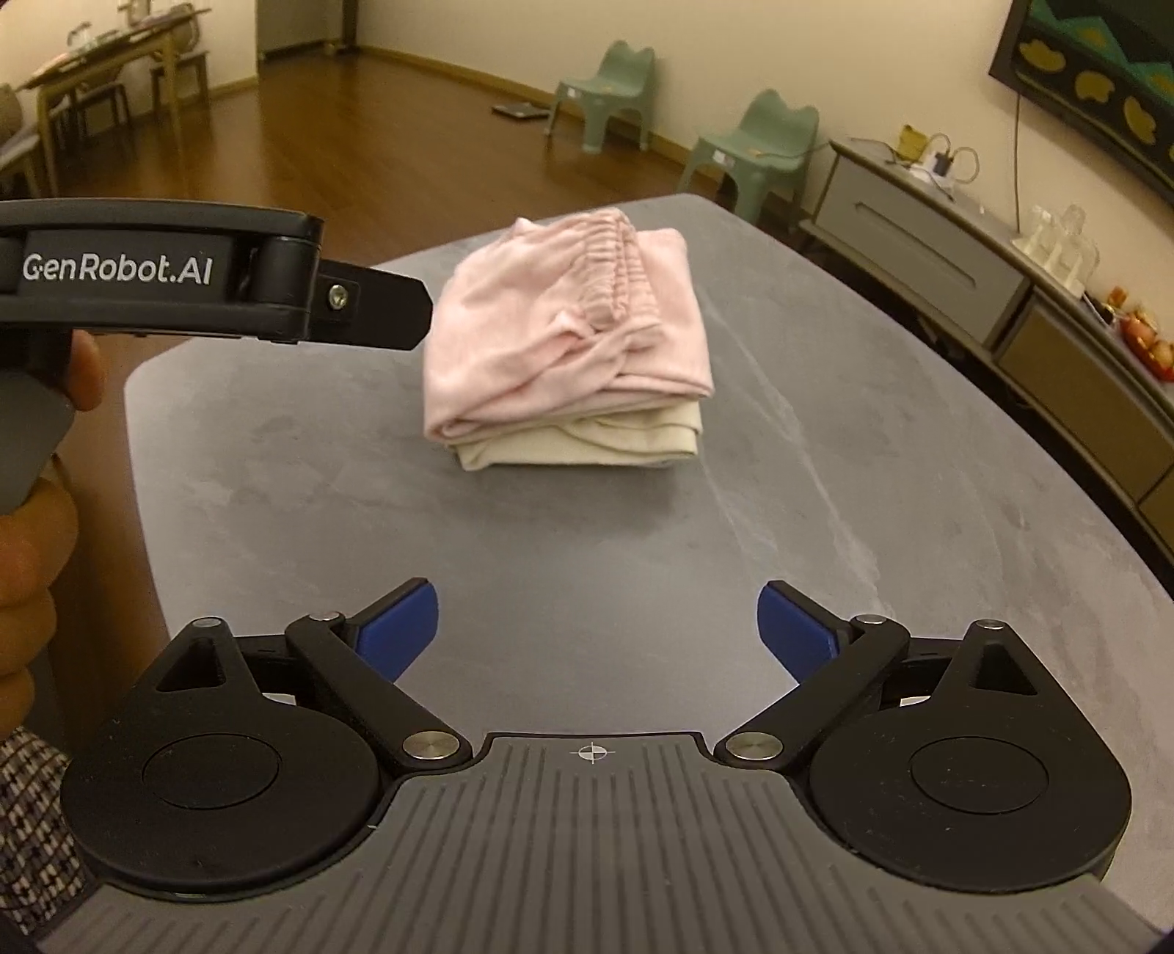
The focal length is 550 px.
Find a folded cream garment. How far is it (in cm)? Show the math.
Location: (588, 441)
Edges: (460, 464), (701, 429)
Size in pixels = √((701 − 460)² + (464 − 429)²) = 244 px
Physical size ≈ 14.8 cm
Depth = focal length × physical size ÷ size in pixels = 550 × 14.8 ÷ 244 = 33.4 cm
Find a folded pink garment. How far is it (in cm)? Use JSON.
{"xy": [566, 331], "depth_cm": 28.2}
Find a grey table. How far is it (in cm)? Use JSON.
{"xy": [588, 544], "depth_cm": 30.9}
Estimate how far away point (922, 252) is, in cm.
117.7
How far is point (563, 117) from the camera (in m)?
2.195
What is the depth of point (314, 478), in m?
0.303
